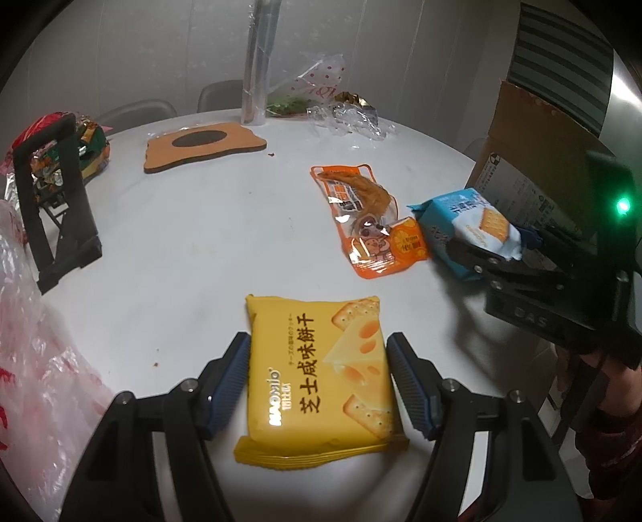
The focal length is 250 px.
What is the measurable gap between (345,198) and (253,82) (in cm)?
35.9

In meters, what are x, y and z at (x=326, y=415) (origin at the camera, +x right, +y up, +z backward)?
(0.003, -0.059, -0.089)

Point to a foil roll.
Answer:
[257, 64]

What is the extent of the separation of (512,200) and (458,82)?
6.263 ft

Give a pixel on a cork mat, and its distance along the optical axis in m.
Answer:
(204, 145), 0.307 m

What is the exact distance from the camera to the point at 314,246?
7.59 inches

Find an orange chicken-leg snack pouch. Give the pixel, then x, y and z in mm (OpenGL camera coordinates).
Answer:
[369,221], at (42, 42, -201)

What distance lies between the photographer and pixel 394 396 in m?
0.101

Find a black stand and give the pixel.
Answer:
(52, 200)

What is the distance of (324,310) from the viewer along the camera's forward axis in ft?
0.420

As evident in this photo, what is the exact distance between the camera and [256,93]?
0.384 meters

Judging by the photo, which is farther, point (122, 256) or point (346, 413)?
point (122, 256)

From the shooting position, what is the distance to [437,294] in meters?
0.177

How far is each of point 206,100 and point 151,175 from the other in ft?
2.337

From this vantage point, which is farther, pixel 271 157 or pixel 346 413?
pixel 271 157

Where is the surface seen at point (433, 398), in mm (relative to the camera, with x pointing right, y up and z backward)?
(39, -43, -69)

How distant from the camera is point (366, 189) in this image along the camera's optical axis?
248mm

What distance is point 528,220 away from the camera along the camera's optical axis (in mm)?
182

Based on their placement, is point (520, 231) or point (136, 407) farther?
point (520, 231)

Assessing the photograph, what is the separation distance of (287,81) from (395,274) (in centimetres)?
49.9

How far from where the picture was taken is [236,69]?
736mm

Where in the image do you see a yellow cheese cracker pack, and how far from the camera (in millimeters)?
[321,378], 101 millimeters
